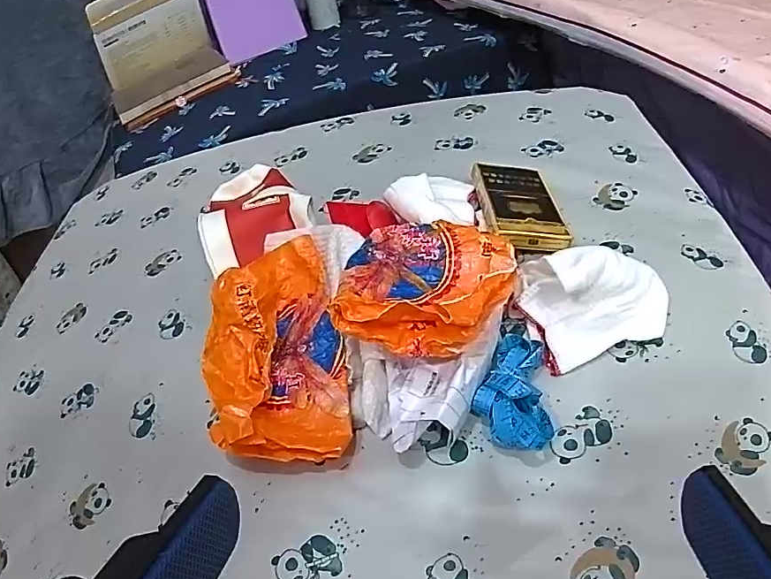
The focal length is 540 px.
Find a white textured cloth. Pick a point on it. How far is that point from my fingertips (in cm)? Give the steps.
Where the fingertips would meet: pixel (455, 456), depth: about 13.1 cm
White textured cloth: pixel (588, 301), depth: about 29.8 cm
Forward = object depth - fingertip depth = 29.8 - 13.1 = 16.7 cm
Right of the fingertips: about 7.4 cm
Down from the fingertips: about -4.2 cm
Total distance = sqrt(forward^2 + right^2 + down^2) = sqrt(16.7^2 + 7.4^2 + (-4.2)^2) = 18.7 cm
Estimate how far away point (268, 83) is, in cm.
75.9
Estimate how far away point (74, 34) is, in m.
0.692
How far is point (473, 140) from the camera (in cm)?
49.3
